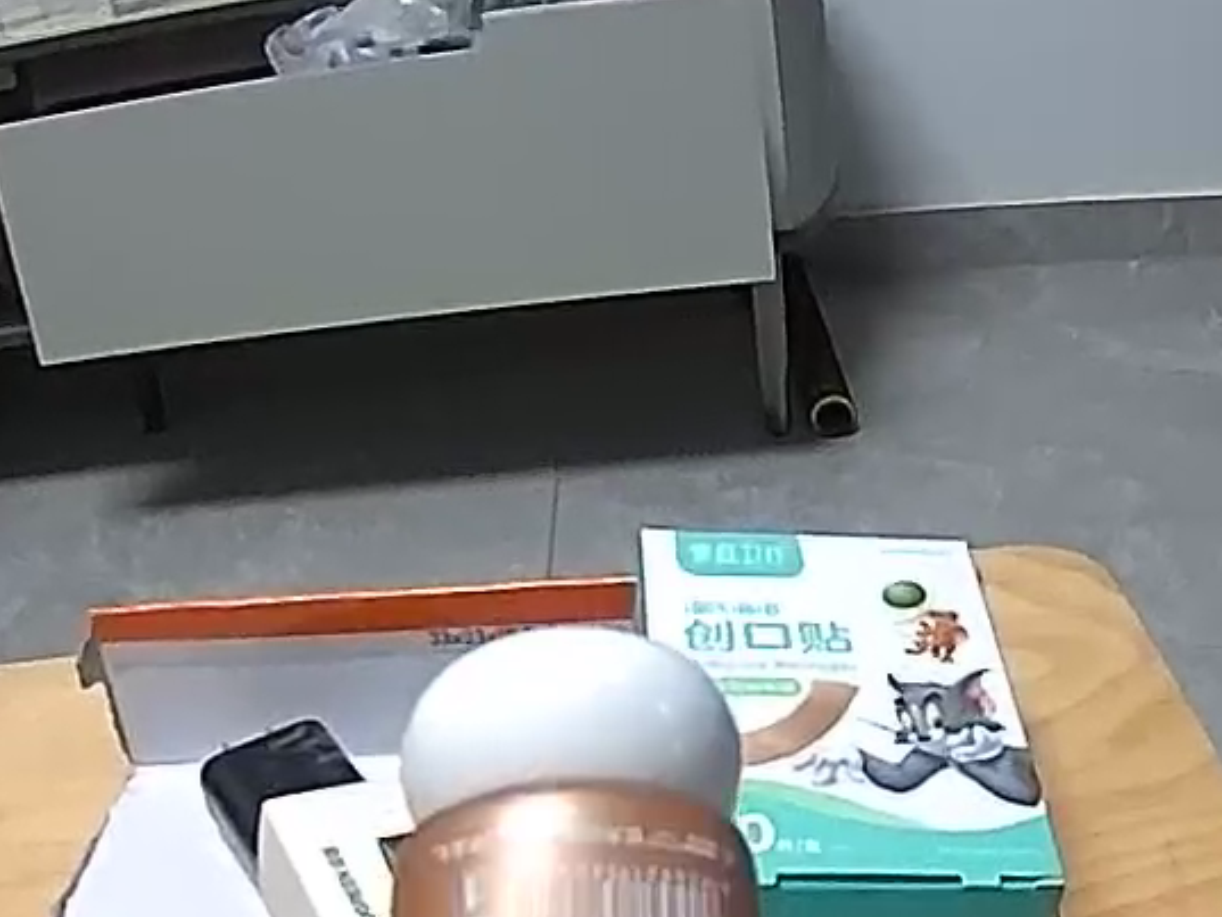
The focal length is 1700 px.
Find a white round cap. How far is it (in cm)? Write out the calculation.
Location: (574, 727)
Opposite edges: (409, 725), (734, 718)
Size in the image = √((734 − 409)² + (725 − 718)²) = 325 px
Physical size ≈ 2.8 cm
Depth = focal length × physical size ÷ size in the image = 1700 × 2.8 ÷ 325 = 14.6 cm
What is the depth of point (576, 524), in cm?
137.5
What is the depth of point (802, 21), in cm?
135.6
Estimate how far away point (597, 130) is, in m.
1.23
